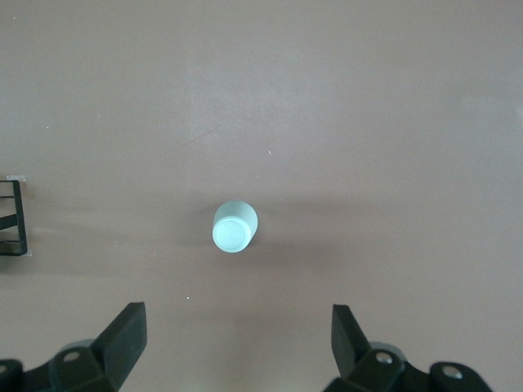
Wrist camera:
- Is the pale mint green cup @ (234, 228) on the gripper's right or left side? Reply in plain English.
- Easy: left.
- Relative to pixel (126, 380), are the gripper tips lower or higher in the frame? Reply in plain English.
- The gripper tips are higher in the frame.
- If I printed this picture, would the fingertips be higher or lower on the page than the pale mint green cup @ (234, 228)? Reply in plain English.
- In the picture, the fingertips appear lower than the pale mint green cup @ (234, 228).
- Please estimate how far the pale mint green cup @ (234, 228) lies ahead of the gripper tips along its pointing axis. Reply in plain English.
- 29.8 centimeters in the pointing direction.
